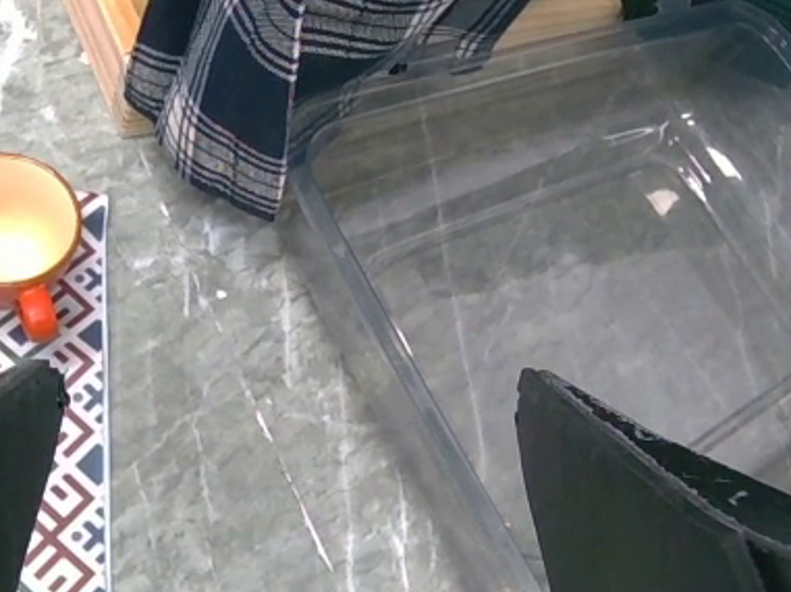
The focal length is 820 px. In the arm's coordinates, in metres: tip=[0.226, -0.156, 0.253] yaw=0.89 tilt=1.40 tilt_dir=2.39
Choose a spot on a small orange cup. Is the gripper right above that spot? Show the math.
Small orange cup: pixel (1, 214)
Spot straight below the gripper: (110, 584)
Gap right in the image ~ -0.072 m
Gap up in the image ~ 0.138 m
Image right, in the arm's axes = (cos(yaw), sin(yaw)) = (cos(0.89), sin(0.89)) = (0.629, 0.777)
Image up, in the arm's axes = (-sin(yaw), cos(yaw)) = (-0.777, 0.629)
Move = gap right * image right + gap up * image up = -0.072 * (0.629, 0.777) + 0.138 * (-0.777, 0.629) = (-0.153, 0.031) m
Target = tip + move = (0.226, -0.156) + (-0.153, 0.031) = (0.073, -0.125) m
Distance to move = sqrt((-0.153)**2 + 0.031**2) = 0.156 m
Lined up (within 0.02 m)? 0.156 >= 0.02, so no
